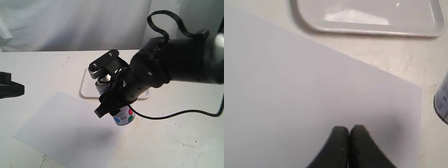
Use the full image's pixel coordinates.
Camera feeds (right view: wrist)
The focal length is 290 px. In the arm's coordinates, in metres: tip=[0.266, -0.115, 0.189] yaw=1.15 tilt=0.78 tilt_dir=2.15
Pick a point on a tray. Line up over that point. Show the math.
Tray: at (364, 21)
Where the gripper would land: (251, 162)
Gap right in the picture ~ 0.145 m
Gap up in the picture ~ 0.201 m
Picture right, in the arm's axes = (cos(yaw), sin(yaw)) = (cos(1.15), sin(1.15)) = (0.408, 0.913)
Picture up, in the arm's axes = (-sin(yaw), cos(yaw)) = (-0.913, 0.408)
Move = gap right * picture right + gap up * picture up = 0.145 * (0.408, 0.913) + 0.201 * (-0.913, 0.408) = (-0.124, 0.214) m
Goal = tip + move = (0.266, -0.115) + (-0.124, 0.214) = (0.142, 0.099) m
Distance to move = sqrt((-0.124)**2 + 0.214**2) = 0.247 m
Lined up before moving (within 0.02 m)? 0.247 >= 0.02, so no
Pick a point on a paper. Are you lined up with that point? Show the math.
Paper: at (290, 106)
Where the gripper would land: (251, 162)
Gap right in the picture ~ 0.038 m
Gap up in the picture ~ 0.062 m
Picture right, in the arm's axes = (cos(yaw), sin(yaw)) = (cos(1.15), sin(1.15)) = (0.408, 0.913)
Picture up, in the arm's axes = (-sin(yaw), cos(yaw)) = (-0.913, 0.408)
Move = gap right * picture right + gap up * picture up = 0.038 * (0.408, 0.913) + 0.062 * (-0.913, 0.408) = (-0.041, 0.060) m
Goal = tip + move = (0.266, -0.115) + (-0.041, 0.060) = (0.225, -0.055) m
Distance to move = sqrt((-0.041)**2 + 0.060**2) = 0.073 m
Lined up (within 0.02 m)? 0.073 >= 0.02, so no
